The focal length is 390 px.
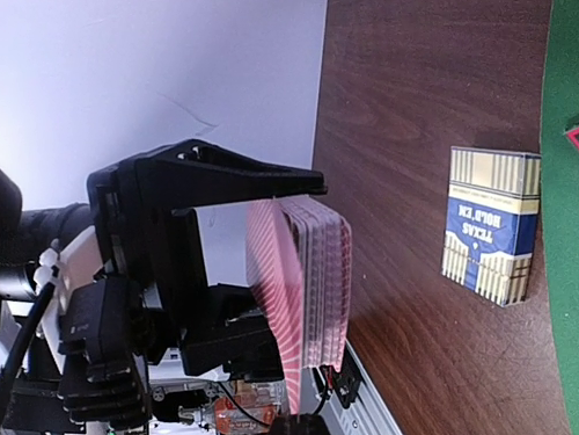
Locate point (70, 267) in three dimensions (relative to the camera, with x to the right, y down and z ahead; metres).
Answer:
(-0.085, 0.019, 0.136)

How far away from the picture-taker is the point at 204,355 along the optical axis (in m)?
0.18

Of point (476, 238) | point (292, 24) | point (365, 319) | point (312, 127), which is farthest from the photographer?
point (312, 127)

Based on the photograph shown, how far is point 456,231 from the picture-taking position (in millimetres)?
249

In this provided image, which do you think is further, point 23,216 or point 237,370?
point 237,370

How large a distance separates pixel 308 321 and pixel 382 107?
0.934 feet

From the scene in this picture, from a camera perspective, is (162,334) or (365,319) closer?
(162,334)

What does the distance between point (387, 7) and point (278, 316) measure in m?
0.32

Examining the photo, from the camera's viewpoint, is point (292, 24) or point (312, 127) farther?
point (312, 127)

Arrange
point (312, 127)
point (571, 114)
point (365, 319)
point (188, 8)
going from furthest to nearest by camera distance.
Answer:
point (312, 127)
point (188, 8)
point (365, 319)
point (571, 114)

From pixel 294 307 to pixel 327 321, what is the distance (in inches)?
0.52

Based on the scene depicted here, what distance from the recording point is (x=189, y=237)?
0.21 m

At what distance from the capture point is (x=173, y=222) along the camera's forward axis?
0.19 meters

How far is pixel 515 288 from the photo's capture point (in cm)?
20.6

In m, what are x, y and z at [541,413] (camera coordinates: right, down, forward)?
(0.156, 0.121, 0.188)

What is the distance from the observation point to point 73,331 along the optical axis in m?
0.10

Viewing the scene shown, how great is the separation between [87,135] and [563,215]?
23.28 inches

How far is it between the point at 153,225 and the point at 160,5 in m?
0.45

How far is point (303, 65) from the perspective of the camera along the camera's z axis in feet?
1.82

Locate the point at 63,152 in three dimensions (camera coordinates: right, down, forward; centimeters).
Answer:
(-35.1, -10.1, 53.5)

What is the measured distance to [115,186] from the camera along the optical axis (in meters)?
0.16

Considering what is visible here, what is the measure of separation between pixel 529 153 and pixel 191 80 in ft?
1.55

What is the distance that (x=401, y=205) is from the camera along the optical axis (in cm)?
35.1
